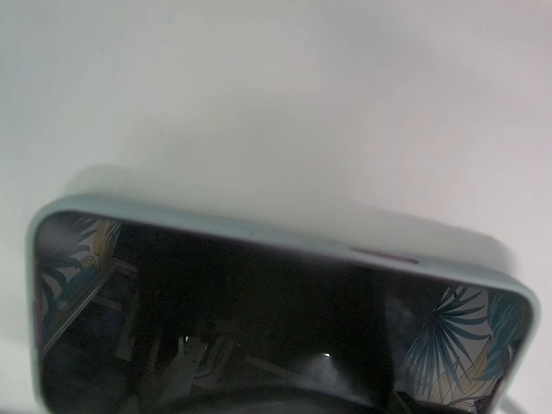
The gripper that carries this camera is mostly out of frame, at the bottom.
Along the gripper's pointing direction, the phone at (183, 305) lies ahead of the fingertips by 0.01 m.
To center the phone on the tool axis, the gripper moves 0.02 m left and 0.03 m up.
